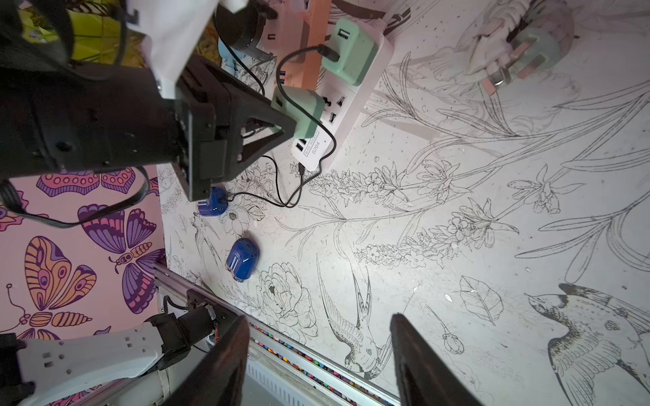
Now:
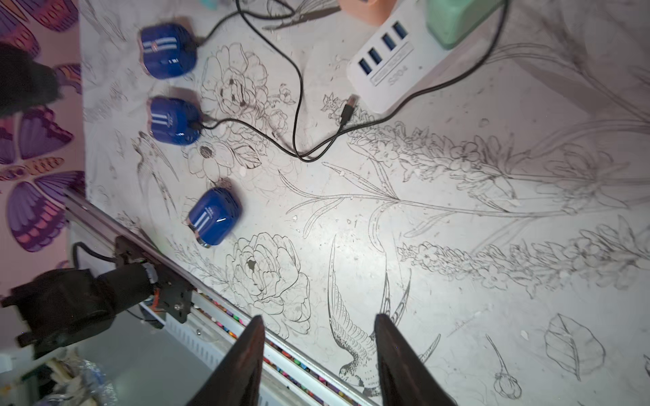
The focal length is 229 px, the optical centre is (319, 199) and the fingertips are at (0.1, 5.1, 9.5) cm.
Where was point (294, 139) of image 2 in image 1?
[279, 195]
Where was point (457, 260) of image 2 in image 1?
[390, 252]
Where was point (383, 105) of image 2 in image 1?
[314, 165]
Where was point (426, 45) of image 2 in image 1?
[324, 129]
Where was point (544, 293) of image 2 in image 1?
[448, 262]
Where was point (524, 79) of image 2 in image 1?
[388, 129]
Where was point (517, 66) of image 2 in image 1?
[382, 123]
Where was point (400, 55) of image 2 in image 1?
[314, 137]
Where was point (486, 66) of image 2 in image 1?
[367, 127]
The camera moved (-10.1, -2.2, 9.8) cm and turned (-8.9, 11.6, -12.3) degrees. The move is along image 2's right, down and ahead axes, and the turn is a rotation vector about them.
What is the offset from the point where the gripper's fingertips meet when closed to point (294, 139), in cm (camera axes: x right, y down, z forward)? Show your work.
Match in image 1: (279, 195)
Lens distortion: small
Corrected for the turn = (279, 195) rotated by (8.9, -11.6, 12.3) degrees = (234, 143)
Disparity in x = 234 - 294 = -60 px
Pixels from centre = 234 - 319 = -85 px
Depth = (focal length * move right - pixels from centre * move ahead) / disparity = (229 * (-10.1) - (-85) * 9.8) / (-60) = (-2312.9 - (-833)) / (-60) = -1479.9 / (-60) = 24.7 cm
Right of the camera ~ -2.6 cm
Down from the camera ~ -6.0 cm
From the fingertips = (right, down, depth) - fingertips = (-2.6, -6.0, 24.7) - (0.1, 5.1, 9.5) = (-2.7, -11.1, 15.2) cm
Between the fingers? no
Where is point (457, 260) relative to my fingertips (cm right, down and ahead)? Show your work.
Match in image 1: (390, 252)
Lens distortion: small
Corrected for the turn = (390, 252) rotated by (8.9, -11.6, 12.3) degrees = (332, 223)
Disparity in x = 332 - 457 = -125 px
Pixels from centre = 332 - 319 = 13 px
Depth = (focal length * move right - pixels from centre * move ahead) / disparity = (229 * (-10.1) - 13 * 9.8) / (-125) = (-2312.9 - 127.4) / (-125) = -2440.3 / (-125) = 19.5 cm
Right of the camera ~ 11.8 cm
Down from the camera ~ 4.9 cm
From the fingertips = (right, down, depth) - fingertips = (11.8, 4.9, 19.5) - (0.1, 5.1, 9.5) = (11.7, -0.2, 10.0) cm
Between the fingers? no
